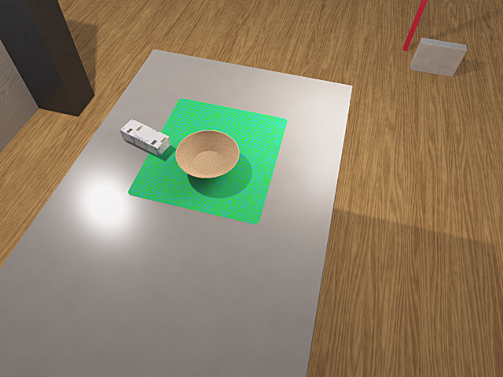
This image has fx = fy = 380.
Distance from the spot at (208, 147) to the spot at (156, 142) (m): 0.17
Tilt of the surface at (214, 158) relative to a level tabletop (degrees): 0
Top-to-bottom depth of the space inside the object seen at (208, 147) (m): 0.05
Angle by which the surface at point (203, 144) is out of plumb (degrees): 47
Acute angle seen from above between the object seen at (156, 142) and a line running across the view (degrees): 30
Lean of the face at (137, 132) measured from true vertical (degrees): 89
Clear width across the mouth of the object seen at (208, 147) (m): 0.19
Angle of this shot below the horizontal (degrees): 54
